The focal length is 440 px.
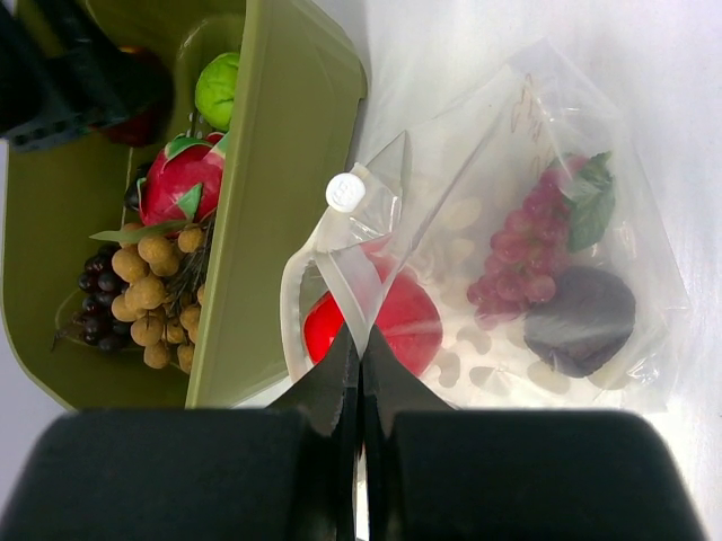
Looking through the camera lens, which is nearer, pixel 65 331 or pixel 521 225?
pixel 521 225

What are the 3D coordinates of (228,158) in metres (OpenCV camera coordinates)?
(-0.080, -0.068, 0.257)

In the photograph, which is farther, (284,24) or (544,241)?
(544,241)

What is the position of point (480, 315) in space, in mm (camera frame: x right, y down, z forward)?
(81, 28, 314)

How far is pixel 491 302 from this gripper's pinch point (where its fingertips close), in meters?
0.19

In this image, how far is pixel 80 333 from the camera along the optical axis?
0.43 m

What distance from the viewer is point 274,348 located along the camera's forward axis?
371 mm

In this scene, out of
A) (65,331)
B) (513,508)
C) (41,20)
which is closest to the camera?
(513,508)

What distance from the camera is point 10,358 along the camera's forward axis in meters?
0.61

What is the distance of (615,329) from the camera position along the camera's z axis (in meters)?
0.29

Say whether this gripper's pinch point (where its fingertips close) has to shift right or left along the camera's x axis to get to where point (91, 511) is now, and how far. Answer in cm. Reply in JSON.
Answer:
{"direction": "left", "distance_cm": 1.7}

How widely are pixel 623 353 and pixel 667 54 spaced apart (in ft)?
0.65

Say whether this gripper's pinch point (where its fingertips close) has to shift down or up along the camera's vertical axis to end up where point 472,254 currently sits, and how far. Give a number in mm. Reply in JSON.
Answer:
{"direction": "up", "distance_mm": 35}

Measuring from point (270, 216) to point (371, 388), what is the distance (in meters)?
0.23

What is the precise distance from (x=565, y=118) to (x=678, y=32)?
8.0 centimetres

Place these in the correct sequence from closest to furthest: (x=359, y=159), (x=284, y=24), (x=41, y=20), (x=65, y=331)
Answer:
1. (x=284, y=24)
2. (x=41, y=20)
3. (x=359, y=159)
4. (x=65, y=331)

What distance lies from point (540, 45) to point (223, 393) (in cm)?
34.4

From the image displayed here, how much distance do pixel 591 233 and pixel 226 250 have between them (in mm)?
243

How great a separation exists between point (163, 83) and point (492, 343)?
1.368 ft

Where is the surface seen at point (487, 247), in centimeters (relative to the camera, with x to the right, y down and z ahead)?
(8.8, -2.0, 31.9)

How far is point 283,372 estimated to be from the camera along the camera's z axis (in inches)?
16.11

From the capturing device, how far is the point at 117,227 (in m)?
0.48

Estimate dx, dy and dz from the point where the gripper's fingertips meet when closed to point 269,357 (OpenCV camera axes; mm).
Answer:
(-78, 49, 218)

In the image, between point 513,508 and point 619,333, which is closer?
point 513,508

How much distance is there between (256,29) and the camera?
0.24 m

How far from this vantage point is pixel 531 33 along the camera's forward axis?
0.32 metres

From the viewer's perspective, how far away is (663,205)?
11.43 inches
